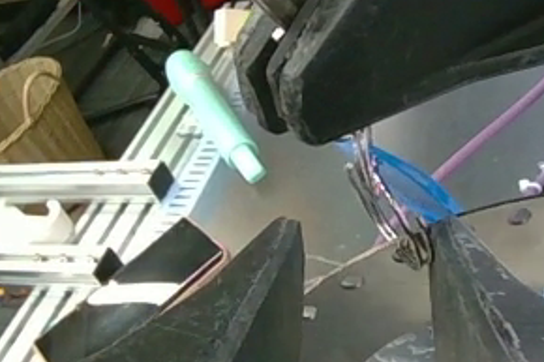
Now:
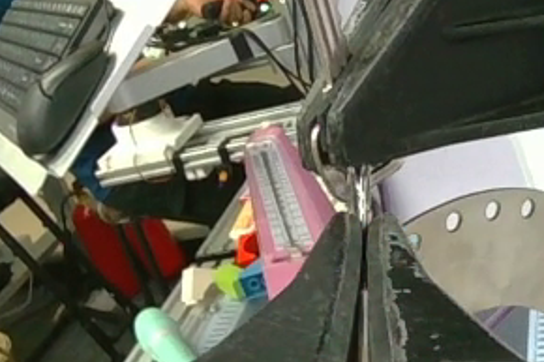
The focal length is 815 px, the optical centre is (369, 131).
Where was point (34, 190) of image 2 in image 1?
out of view
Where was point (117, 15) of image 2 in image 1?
out of view
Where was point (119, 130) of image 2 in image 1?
out of view
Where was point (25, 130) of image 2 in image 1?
out of view
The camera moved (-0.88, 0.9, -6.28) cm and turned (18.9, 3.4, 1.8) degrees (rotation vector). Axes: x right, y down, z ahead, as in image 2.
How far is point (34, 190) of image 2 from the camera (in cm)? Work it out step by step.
In image 1: out of view, so can't triangulate
Estimated depth ≈ 60.2 cm
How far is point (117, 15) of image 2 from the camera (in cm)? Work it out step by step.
In image 1: out of view, so can't triangulate
Estimated depth ≈ 69.3 cm
